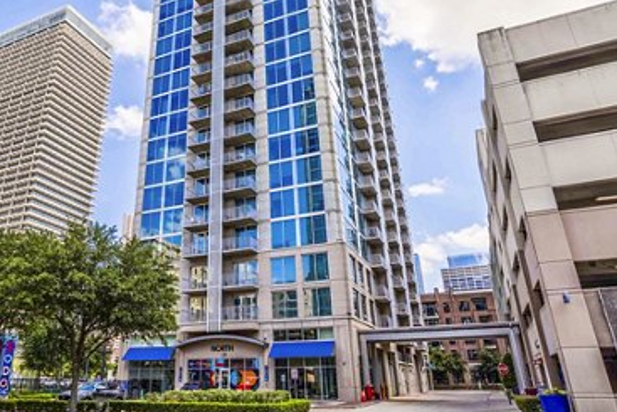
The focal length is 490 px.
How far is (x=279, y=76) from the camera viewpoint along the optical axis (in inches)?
1843

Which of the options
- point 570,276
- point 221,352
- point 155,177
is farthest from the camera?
point 155,177

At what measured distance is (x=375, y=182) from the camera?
182 feet

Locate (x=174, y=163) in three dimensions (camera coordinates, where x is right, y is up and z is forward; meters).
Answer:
(-13.53, 4.18, 47.13)

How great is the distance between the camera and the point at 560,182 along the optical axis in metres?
23.5

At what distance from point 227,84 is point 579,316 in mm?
35767

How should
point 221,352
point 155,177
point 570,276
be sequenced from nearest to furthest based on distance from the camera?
point 570,276 → point 221,352 → point 155,177

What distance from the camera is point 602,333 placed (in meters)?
21.4

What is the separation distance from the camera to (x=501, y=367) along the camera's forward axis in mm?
42723

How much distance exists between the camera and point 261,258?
4216cm

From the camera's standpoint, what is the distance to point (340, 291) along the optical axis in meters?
39.4

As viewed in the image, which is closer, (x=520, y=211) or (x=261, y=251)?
(x=520, y=211)

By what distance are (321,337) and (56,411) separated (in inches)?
786

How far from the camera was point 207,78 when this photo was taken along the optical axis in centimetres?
4921

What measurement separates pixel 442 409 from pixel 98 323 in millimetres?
22673

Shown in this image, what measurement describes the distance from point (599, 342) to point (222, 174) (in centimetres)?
3130

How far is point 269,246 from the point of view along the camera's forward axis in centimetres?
4224

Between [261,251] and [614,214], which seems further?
[261,251]

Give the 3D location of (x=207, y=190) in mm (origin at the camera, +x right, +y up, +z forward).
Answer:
(-9705, 1445, 45479)

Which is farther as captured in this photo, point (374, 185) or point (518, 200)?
point (374, 185)

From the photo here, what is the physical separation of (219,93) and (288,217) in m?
14.7

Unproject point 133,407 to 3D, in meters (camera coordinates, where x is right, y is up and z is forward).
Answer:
(-9.08, -10.34, 25.02)

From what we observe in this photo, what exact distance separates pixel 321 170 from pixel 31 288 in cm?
2618
